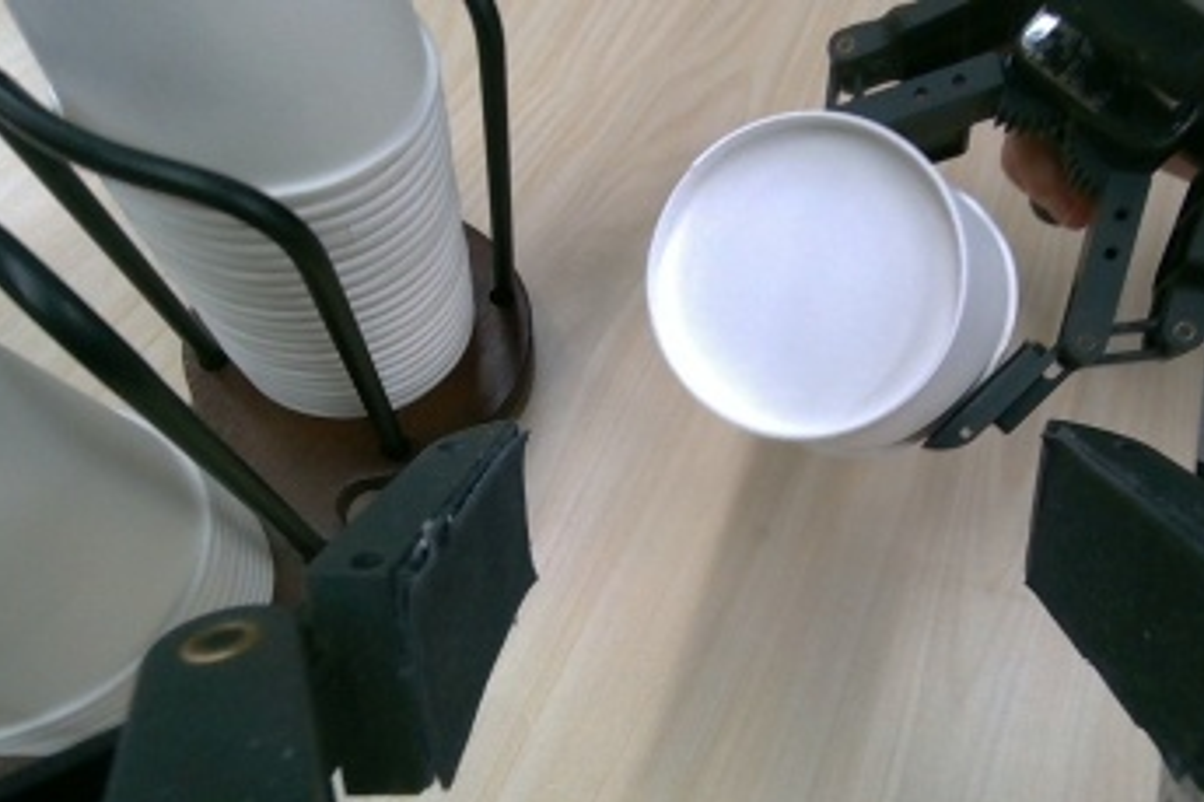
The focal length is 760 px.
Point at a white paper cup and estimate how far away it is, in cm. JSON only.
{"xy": [834, 271], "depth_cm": 13.0}
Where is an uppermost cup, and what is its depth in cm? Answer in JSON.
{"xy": [316, 61], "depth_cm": 13.6}
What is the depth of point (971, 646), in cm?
25.4
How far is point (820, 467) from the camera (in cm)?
27.2
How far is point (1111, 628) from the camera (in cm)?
8.4
